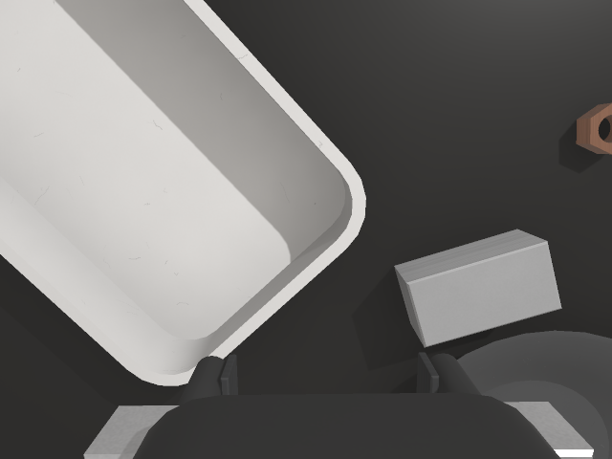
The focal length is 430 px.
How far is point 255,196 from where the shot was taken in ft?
0.662

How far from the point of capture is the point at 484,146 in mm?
200

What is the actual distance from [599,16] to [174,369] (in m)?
0.243

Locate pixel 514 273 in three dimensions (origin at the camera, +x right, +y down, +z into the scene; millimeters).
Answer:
(89, 19, 182)

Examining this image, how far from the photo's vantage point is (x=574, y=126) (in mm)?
198

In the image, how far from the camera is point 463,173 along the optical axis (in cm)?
20.2

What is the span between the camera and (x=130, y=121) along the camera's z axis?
19.6 centimetres

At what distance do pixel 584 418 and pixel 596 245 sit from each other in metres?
0.091

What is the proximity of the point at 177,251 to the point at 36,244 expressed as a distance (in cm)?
5.9

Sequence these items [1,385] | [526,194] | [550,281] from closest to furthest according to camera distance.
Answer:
[550,281]
[526,194]
[1,385]

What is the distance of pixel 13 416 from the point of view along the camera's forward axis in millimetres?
228

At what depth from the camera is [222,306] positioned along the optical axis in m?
0.213

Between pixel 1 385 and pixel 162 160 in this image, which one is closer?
pixel 162 160

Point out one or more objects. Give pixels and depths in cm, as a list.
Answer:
- tray (160, 178): 20.1 cm
- nut (590, 129): 18.8 cm
- block (478, 286): 18.3 cm

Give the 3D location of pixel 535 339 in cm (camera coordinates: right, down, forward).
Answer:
(10.6, 5.1, 19.7)

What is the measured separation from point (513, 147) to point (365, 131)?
0.069 metres

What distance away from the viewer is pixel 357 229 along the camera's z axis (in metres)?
0.170
